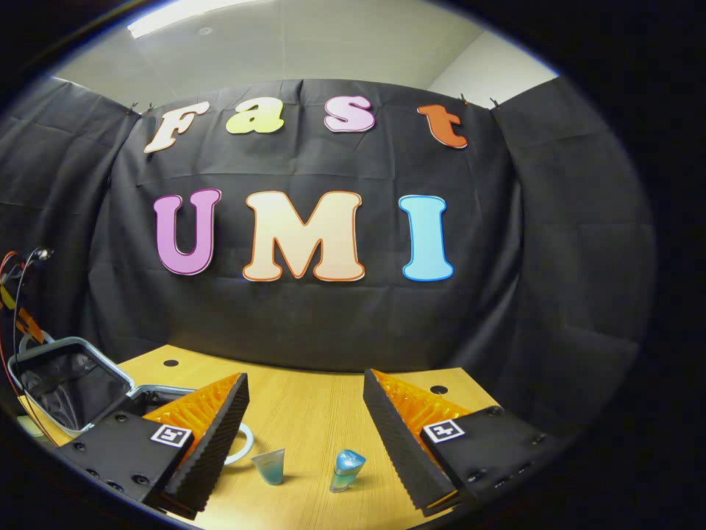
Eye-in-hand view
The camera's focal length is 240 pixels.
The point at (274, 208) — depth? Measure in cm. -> I'd estimate 68.6cm.
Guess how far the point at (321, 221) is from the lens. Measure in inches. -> Close to 27.7in.
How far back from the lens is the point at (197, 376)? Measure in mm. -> It's roughly 515mm from the lens.
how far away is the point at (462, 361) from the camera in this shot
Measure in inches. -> 29.2in, roughly.
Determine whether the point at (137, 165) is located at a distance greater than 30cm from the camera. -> yes
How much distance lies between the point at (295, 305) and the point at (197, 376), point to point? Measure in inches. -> Estimated: 16.0in.
